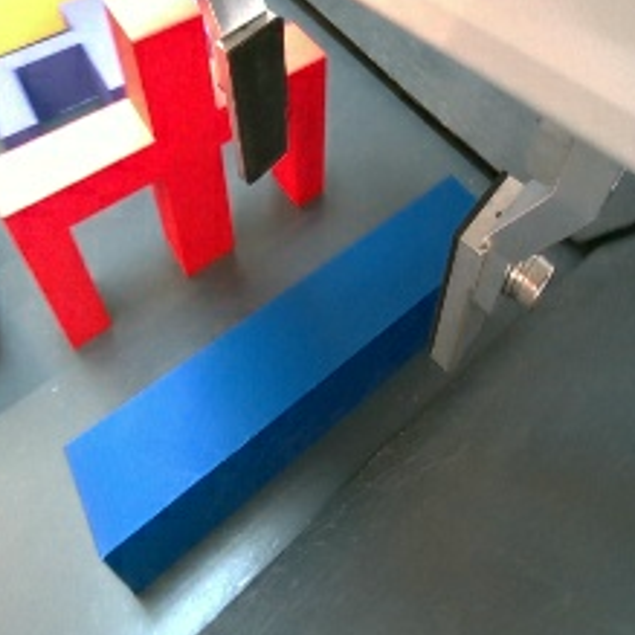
[INFO] relative depth the spot at pixel x=155, y=221 wrt the spot at pixel x=82, y=389: 2 in
[INFO] the spot at pixel x=79, y=610 distance from viewpoint: 7 in
[INFO] camera-to-spot at pixel x=601, y=500 distance: 5 in
[INFO] estimated depth of the spot at pixel x=137, y=184: 8 in
[INFO] the spot at pixel x=160, y=146 depth (from camera): 8 in
[INFO] the spot at pixel x=442, y=450 z-depth: 7 in
